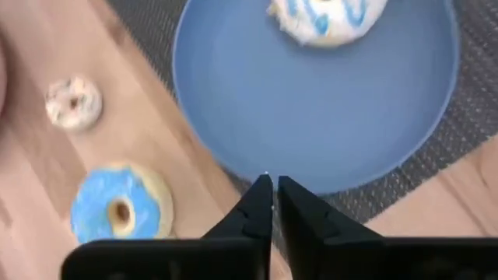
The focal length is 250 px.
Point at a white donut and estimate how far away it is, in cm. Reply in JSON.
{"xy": [73, 97], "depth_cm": 22.2}
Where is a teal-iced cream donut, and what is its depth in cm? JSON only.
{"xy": [121, 209], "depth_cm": 20.3}
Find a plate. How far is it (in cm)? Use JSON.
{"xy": [319, 116], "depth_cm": 20.0}
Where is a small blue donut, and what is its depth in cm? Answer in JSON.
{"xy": [110, 185], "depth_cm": 19.7}
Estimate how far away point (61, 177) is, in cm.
23.6
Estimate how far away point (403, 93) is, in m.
0.18
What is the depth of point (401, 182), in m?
0.20
